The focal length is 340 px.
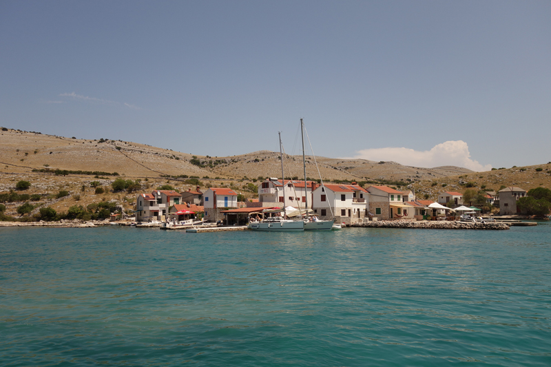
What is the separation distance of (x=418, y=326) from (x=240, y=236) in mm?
34763

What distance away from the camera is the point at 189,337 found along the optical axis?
9711mm

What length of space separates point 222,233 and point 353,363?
141 ft

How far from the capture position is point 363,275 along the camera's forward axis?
1838 centimetres

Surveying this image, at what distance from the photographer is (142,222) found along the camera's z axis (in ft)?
223

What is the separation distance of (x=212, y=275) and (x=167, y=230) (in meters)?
40.2

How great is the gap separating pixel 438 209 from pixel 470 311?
66126 millimetres

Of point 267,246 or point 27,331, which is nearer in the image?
point 27,331

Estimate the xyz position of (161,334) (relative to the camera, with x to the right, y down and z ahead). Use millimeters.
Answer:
(-3327, 4402, 10023)

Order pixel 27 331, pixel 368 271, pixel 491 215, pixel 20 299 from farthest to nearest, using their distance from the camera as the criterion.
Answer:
pixel 491 215 > pixel 368 271 > pixel 20 299 > pixel 27 331

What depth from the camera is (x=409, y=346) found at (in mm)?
8992

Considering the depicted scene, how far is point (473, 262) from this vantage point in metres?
22.1

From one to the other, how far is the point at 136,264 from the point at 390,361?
19137 mm

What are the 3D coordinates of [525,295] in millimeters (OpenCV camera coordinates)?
(10159, 4528, 13938)

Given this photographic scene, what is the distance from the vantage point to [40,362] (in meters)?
8.26

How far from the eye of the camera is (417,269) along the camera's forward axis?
19.7 m

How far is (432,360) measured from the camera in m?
8.15

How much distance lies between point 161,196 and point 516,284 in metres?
68.1

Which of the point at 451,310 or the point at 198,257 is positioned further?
the point at 198,257

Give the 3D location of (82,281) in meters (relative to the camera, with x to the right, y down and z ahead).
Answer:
(-9.84, 5.04, 17.56)

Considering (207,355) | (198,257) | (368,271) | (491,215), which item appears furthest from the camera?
(491,215)

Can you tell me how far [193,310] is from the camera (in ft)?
40.6

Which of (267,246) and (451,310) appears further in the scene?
(267,246)
